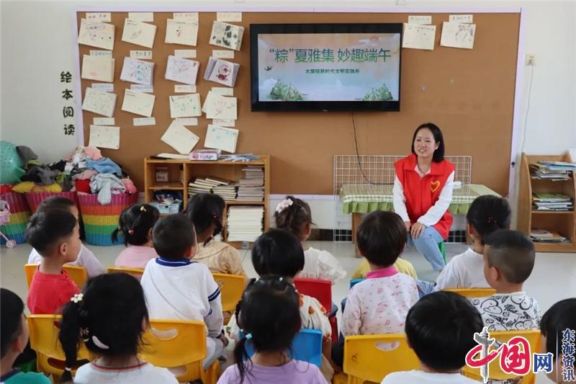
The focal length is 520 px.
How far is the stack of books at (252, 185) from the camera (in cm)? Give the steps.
Edges: (251, 165), (251, 200)
Real span: about 30.8 cm
Span in pixels = 200 - 165 = 35 px
Depth = focal length * real span / span in pixels = 520 * 30.8 / 35 = 457.6 cm
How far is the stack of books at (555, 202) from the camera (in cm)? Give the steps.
Edges: (532, 201), (573, 202)
Real span: about 34.5 cm
Span in pixels = sqrt((573 - 532)^2 + (202 - 201)^2) = 41 px
Depth = focal length * real span / span in pixels = 520 * 34.5 / 41 = 437.6 cm
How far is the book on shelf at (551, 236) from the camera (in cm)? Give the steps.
Edges: (530, 236), (567, 238)
Real span: about 31.5 cm
Span in pixels = sqrt((567 - 530)^2 + (238 - 236)^2) = 37 px
Depth = focal length * real span / span in pixels = 520 * 31.5 / 37 = 442.7 cm
